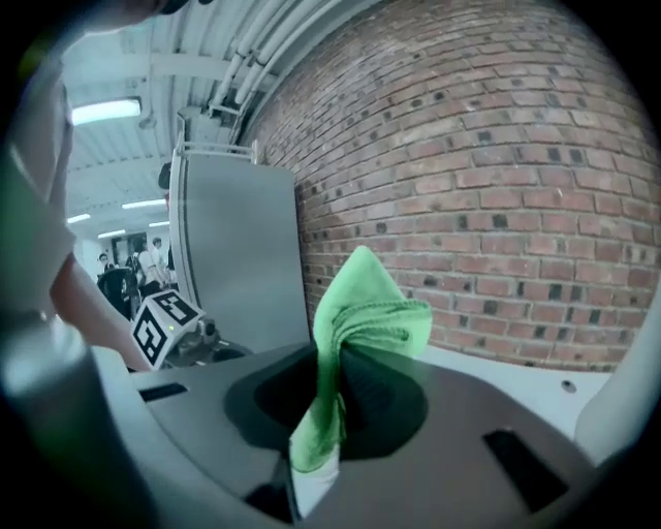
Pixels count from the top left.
1. Tell me the distance between the spot at pixel (454, 216) and the spot at pixel (266, 148). I need it in centimeters. Answer in a sentence.
The distance of the spot at pixel (454, 216) from the spot at pixel (266, 148) is about 139.8 cm.
2. Please report how much more distance separates the camera from the spot at pixel (266, 148) than from the spot at pixel (416, 222). I need it in centimeters. Answer in a sentence.
The extra depth of the spot at pixel (266, 148) over the spot at pixel (416, 222) is 60.4 cm.
3. What depth would a depth sensor at the camera report for the spot at pixel (358, 234)? I need it in centimeters. Answer in a sentence.
Looking through the camera, the spot at pixel (358, 234) is about 61.0 cm away.
4. Please give distance of the spot at pixel (416, 222) from the spot at pixel (285, 333). I need it in centimeters. Answer in a sentence.
The segment joining the spot at pixel (416, 222) and the spot at pixel (285, 333) has a length of 77.9 cm.
